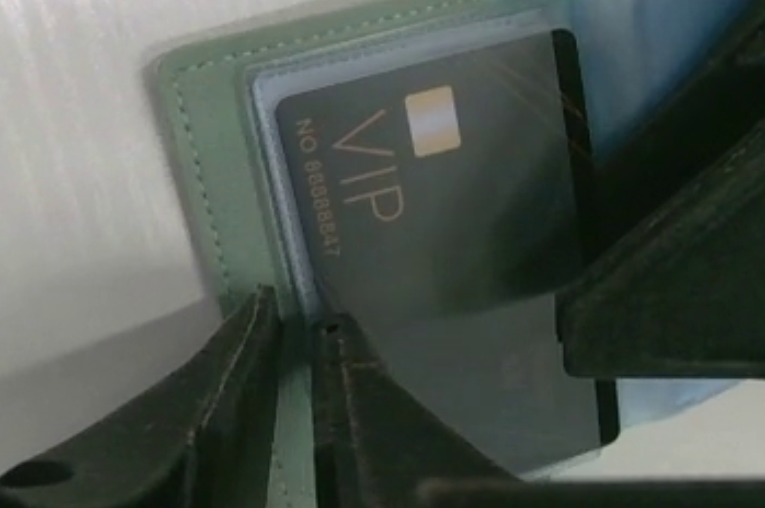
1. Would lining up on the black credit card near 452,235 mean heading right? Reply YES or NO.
YES
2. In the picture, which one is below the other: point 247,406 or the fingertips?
Point 247,406 appears below the fingertips in the picture.
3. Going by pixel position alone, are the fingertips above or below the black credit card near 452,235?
The fingertips appear below the black credit card near 452,235 in the photo.
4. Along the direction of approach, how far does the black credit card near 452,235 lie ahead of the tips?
Around 1.7 cm to go.
